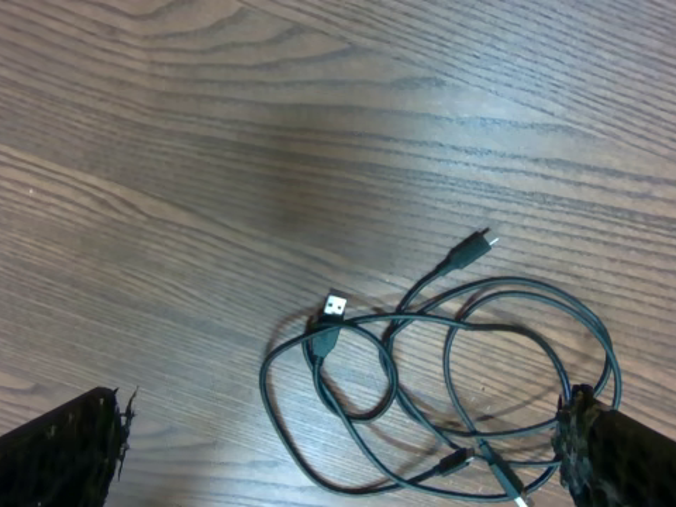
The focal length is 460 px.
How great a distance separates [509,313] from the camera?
0.292 metres

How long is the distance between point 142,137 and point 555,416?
323 mm

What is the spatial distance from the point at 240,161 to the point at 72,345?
0.586 feet

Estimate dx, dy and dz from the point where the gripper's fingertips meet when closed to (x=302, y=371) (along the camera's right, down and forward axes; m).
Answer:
(-0.025, 0.046, 0.218)

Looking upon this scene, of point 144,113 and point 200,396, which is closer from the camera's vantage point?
point 144,113

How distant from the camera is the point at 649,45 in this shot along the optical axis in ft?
0.803

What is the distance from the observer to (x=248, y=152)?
27.5 cm

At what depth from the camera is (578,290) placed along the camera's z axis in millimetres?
285

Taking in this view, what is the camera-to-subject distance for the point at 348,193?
27.8cm

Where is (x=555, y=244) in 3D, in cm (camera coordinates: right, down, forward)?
(13.4, -0.6, 27.8)

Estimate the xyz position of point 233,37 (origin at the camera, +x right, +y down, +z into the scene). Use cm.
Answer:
(-5.9, -12.2, 25.9)

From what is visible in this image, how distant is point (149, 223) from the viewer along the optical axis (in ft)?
0.956

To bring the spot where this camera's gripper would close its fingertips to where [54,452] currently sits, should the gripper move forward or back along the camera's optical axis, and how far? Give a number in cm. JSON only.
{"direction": "back", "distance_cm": 1.9}

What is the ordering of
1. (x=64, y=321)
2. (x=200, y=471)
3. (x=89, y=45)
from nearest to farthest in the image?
1. (x=89, y=45)
2. (x=64, y=321)
3. (x=200, y=471)

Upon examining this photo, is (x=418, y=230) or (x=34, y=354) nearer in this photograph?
(x=418, y=230)

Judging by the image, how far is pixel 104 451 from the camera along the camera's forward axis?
0.091m

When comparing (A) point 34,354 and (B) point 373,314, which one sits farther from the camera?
(A) point 34,354

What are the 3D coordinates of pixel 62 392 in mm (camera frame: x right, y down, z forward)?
(-198, 100, 331)

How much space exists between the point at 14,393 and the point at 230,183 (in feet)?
0.751

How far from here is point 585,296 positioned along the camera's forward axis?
0.936 feet

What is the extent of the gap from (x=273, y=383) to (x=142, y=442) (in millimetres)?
114

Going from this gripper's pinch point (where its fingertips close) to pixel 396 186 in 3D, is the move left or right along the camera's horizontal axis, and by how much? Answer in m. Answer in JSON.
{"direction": "right", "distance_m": 0.034}

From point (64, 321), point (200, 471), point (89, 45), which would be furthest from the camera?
point (200, 471)

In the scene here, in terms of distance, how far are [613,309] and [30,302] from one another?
385 millimetres

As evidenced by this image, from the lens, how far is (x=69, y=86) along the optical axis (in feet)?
0.892

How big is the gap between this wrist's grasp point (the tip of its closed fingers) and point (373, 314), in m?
0.202

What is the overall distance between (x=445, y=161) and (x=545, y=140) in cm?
5.8
